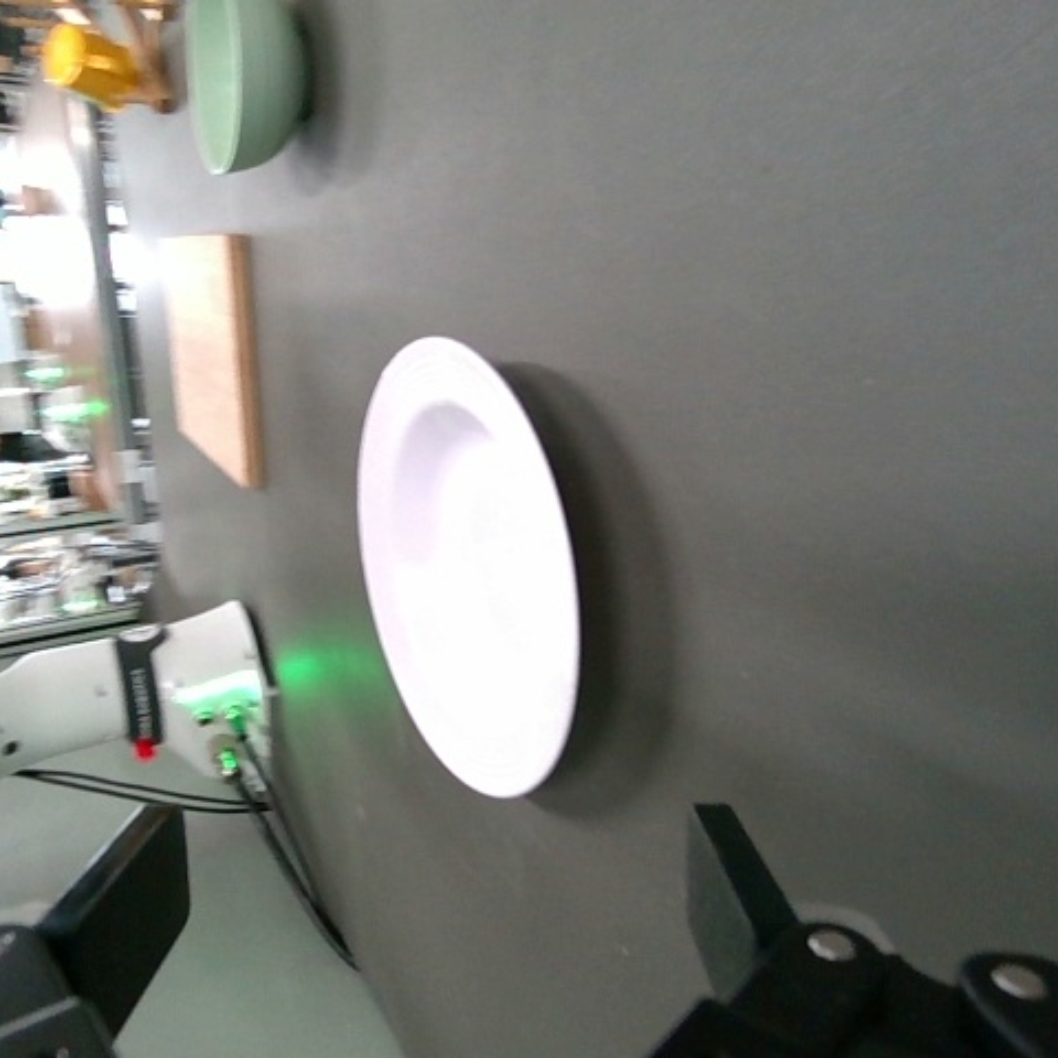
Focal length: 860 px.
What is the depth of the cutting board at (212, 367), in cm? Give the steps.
True span ≈ 23.2 cm
Edge pixels: (203, 237), (219, 466)
Span in pixels = sqrt((219 - 203)^2 + (466 - 237)^2) = 230 px
Depth = focal length * true span / span in pixels = 860 * 23.2 / 230 = 86.7 cm
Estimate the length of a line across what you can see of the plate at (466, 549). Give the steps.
True span ≈ 21.0 cm
Edge pixels: (423, 341), (514, 794)
Span in pixels = sqrt((514 - 423)^2 + (794 - 341)^2) = 462 px
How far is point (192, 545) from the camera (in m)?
1.19
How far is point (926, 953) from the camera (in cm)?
24.3
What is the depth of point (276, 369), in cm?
72.1
